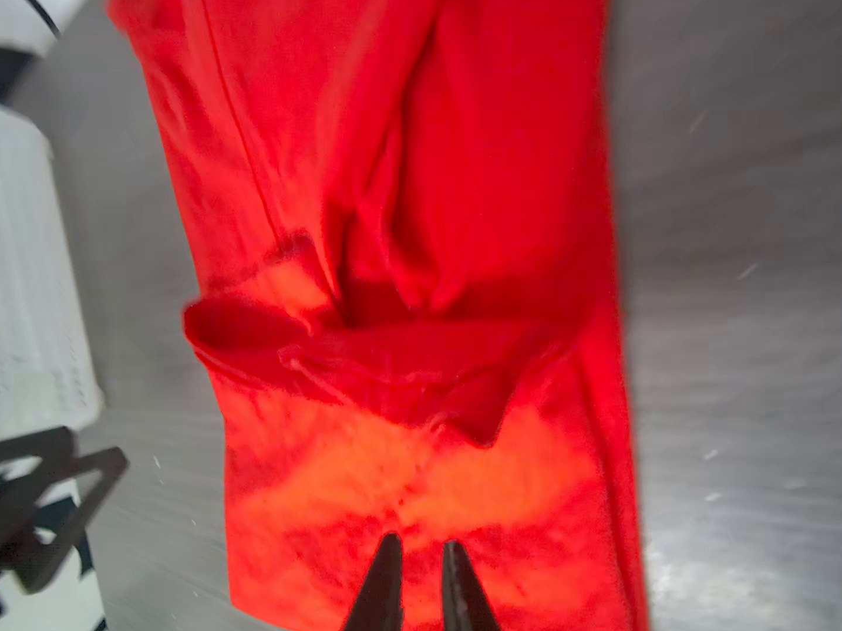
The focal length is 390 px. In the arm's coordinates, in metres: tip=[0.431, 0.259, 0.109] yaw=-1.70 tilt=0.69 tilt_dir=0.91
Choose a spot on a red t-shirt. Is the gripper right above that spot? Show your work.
Red t-shirt: pixel (381, 119)
Going straight down, the gripper lands at: (534, 444)
Error right in the picture ≈ -0.065 m
Error up in the picture ≈ 0.124 m
Picture right, in the arm's axes = (cos(yaw), sin(yaw)) = (cos(-1.70), sin(-1.70)) = (-0.129, -0.992)
Picture up, in the arm's axes = (-sin(yaw), cos(yaw)) = (0.992, -0.129)
Move = error right × picture right + error up × picture up = -0.065 × (-0.129, -0.992) + 0.124 × (0.992, -0.129) = (0.131, 0.048) m
Target = tip + move = (0.431, 0.259) + (0.131, 0.048) = (0.562, 0.307) m
Distance to move = √(0.131² + 0.048²) = 0.140 m
Lined up (within 0.02 m)? 0.140 ≥ 0.02, so no
